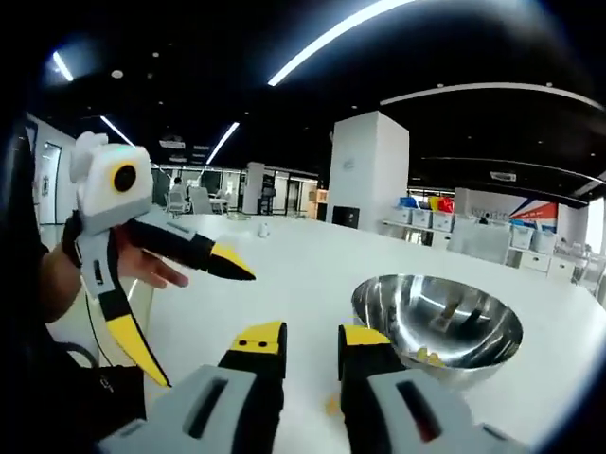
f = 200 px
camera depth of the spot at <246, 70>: 2.108 m
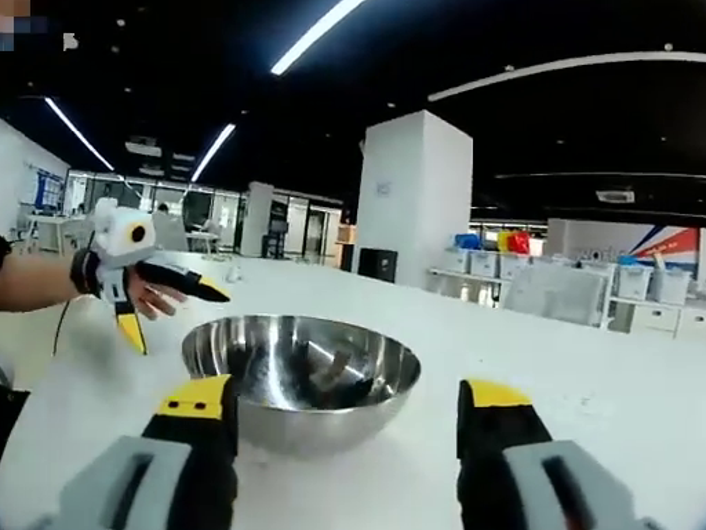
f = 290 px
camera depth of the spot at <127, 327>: 0.243 m
